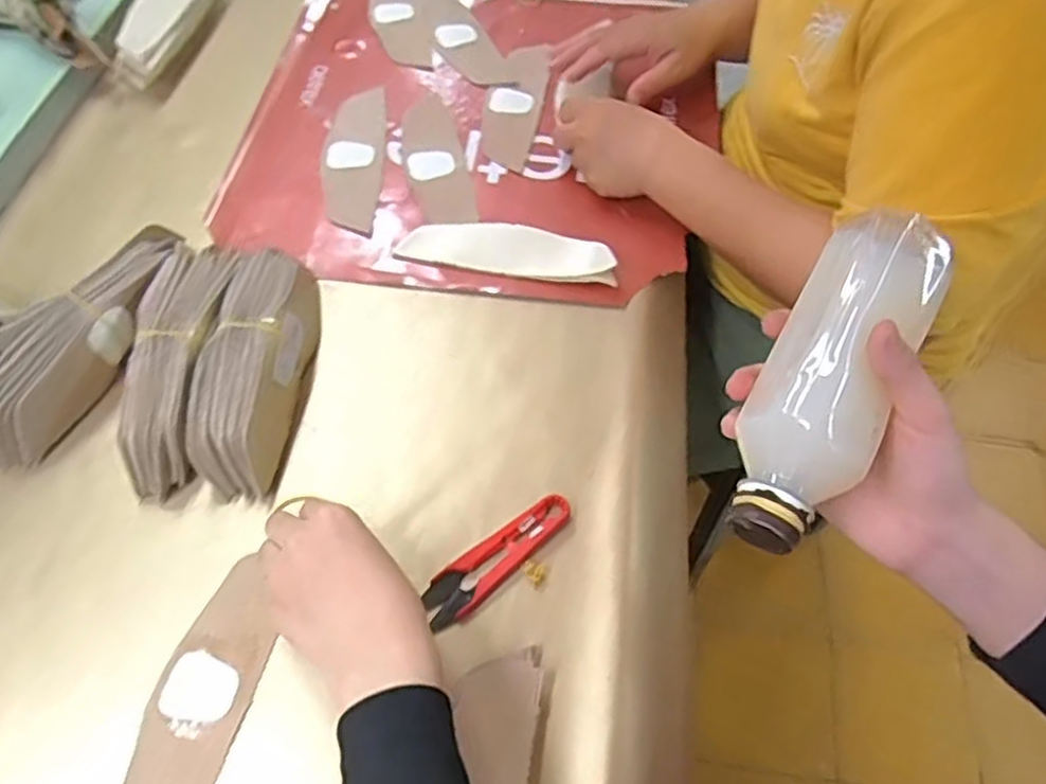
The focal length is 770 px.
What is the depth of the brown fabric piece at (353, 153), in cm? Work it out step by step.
Edges: (373, 88), (359, 234)
Real size ≈ 12.6 cm
Size in pixels = √((373 - 359)² + (234 - 88)²) = 147 px
Distance = focal length · real size / size in pixels = 770 · 12.6 / 147 = 66.0 cm
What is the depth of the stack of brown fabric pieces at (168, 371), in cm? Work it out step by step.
Edges: (195, 250), (141, 501)
Real size ≈ 17.0 cm
Size in pixels = √((195 - 141)² + (501 - 250)²) = 257 px
Distance = focal length · real size / size in pixels = 770 · 17.0 / 257 = 50.9 cm
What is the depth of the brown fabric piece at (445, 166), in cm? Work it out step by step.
Edges: (421, 97), (459, 222)
Real size ≈ 11.3 cm
Size in pixels = √((459 - 421)² + (222 - 97)²) = 131 px
Distance = focal length · real size / size in pixels = 770 · 11.3 / 131 = 66.4 cm
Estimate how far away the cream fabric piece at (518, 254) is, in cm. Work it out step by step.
Edges: (404, 237), (617, 265)
Real size ≈ 16.7 cm
Size in pixels = √((617 - 404)² + (265 - 237)²) = 215 px
Distance = focal length · real size / size in pixels = 770 · 16.7 / 215 = 59.8 cm
